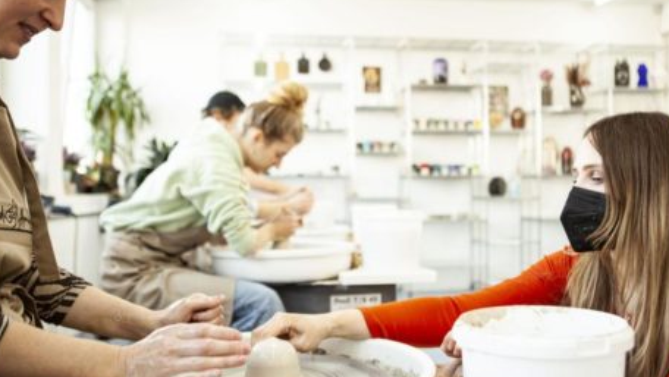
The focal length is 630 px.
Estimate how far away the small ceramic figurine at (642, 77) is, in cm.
643.0
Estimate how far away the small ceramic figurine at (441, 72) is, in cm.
627.7
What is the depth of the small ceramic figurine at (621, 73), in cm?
645.3
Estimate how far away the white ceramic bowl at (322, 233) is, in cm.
367.8
